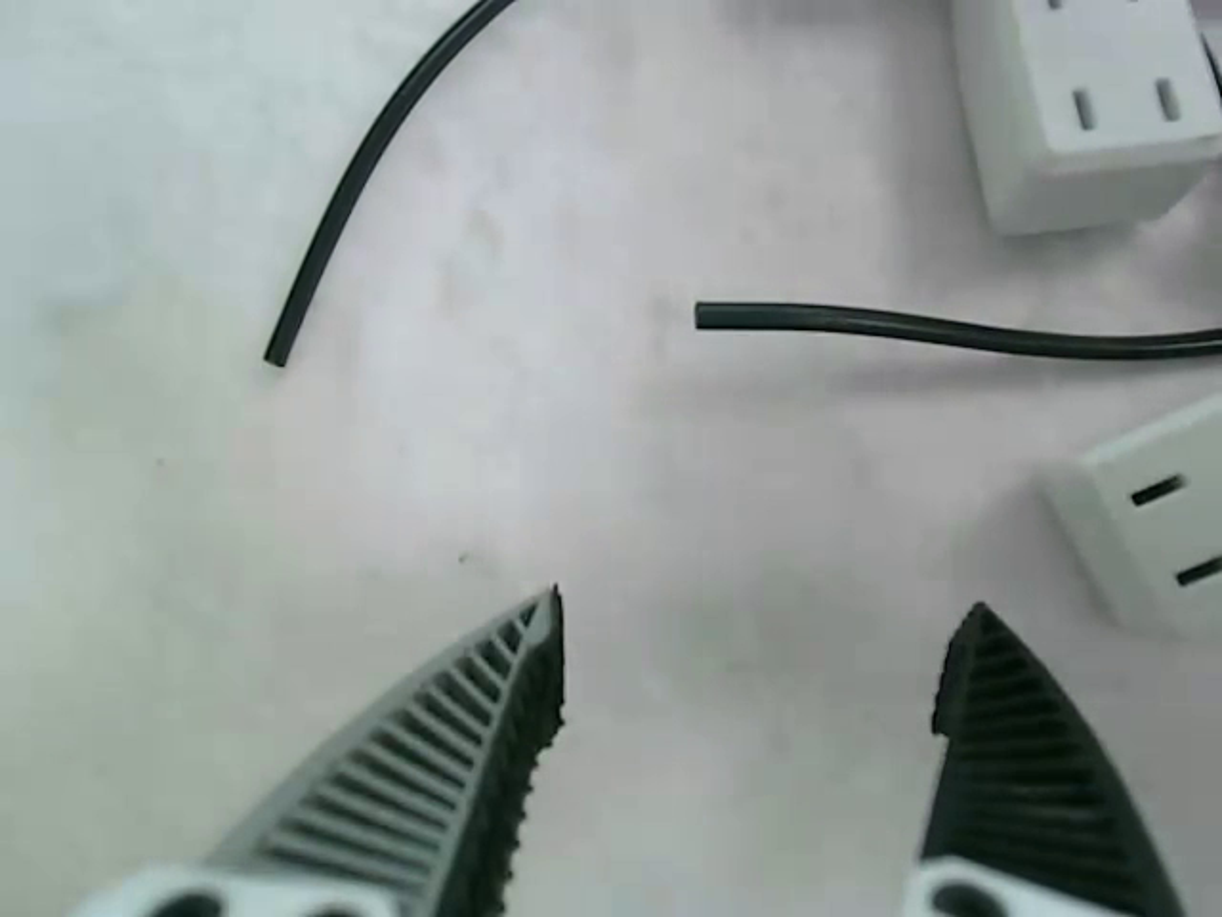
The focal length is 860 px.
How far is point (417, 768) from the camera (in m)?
0.091
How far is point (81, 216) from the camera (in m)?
0.163
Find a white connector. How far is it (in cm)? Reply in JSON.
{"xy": [1138, 501], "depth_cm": 12.8}
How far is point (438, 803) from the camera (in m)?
0.087
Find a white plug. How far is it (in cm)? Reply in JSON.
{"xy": [1093, 109], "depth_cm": 12.6}
